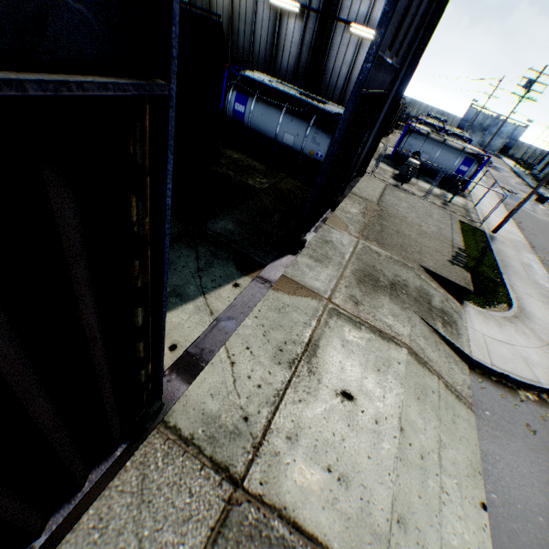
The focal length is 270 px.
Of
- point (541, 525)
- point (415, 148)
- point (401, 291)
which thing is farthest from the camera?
point (415, 148)

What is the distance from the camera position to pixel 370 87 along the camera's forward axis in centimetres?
662

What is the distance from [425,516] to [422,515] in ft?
0.26

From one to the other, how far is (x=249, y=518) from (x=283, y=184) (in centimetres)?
1138

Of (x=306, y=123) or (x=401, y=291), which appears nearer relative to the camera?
(x=401, y=291)

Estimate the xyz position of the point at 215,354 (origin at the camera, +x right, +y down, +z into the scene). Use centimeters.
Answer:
(-113, 154, 527)

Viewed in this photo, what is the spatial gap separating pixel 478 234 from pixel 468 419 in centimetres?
1361

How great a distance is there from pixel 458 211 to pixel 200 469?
839 inches

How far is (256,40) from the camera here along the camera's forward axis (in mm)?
14906

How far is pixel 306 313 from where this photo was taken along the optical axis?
6785 millimetres

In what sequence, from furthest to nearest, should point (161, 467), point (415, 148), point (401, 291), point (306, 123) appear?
point (415, 148)
point (306, 123)
point (401, 291)
point (161, 467)

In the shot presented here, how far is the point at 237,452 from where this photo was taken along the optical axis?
4191 millimetres

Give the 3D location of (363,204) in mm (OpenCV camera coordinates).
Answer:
(4286, -3375, 13250)

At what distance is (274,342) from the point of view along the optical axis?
5.88m

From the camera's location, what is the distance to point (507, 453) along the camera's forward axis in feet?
20.7

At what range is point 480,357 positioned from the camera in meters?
8.21

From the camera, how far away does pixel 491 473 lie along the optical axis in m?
5.85

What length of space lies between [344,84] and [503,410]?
15365 millimetres

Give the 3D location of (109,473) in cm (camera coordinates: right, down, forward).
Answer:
(-215, 258, 357)

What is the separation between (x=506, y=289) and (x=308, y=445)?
12.4 meters

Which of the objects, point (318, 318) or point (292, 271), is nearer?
point (318, 318)

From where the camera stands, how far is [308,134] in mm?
13000

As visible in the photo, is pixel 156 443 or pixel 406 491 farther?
pixel 406 491
